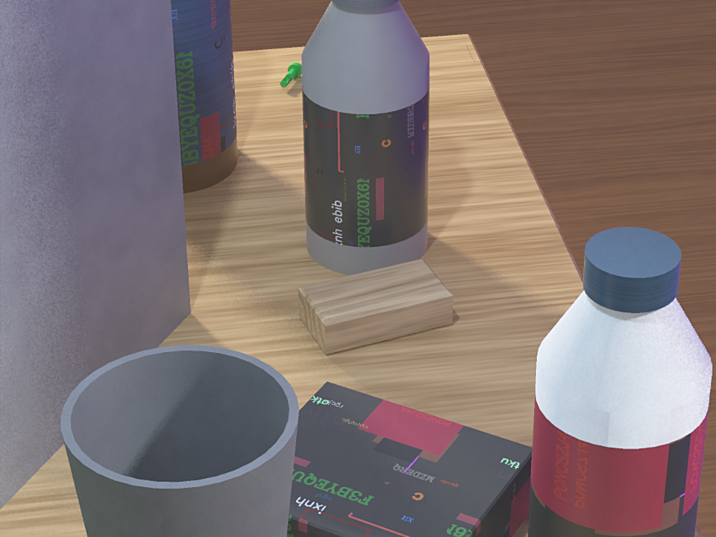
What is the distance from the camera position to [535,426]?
652 millimetres

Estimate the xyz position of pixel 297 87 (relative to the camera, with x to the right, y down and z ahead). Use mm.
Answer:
(-31, -93, 1012)

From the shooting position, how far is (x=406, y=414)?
73.0cm

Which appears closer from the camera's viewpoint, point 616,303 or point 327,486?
point 616,303

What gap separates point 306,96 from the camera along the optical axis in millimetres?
833

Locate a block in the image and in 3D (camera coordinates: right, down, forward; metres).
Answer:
[375,306], at (0.007, 0.015, 0.812)

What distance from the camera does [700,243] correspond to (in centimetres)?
206.4

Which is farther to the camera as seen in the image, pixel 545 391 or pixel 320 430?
pixel 320 430

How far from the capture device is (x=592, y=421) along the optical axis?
0.623 metres

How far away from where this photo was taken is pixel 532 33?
2.486 meters

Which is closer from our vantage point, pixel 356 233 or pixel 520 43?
pixel 356 233

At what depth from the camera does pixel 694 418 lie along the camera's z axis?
63.0 centimetres

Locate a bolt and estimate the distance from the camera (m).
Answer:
(291,74), 1.013 m

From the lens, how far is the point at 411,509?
68.4 centimetres

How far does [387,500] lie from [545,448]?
0.070 metres

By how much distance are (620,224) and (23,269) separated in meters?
1.448

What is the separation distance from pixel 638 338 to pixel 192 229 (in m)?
0.326

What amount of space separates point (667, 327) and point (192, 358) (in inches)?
5.95

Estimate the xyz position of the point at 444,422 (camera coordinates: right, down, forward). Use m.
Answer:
(0.032, 0.057, 0.726)
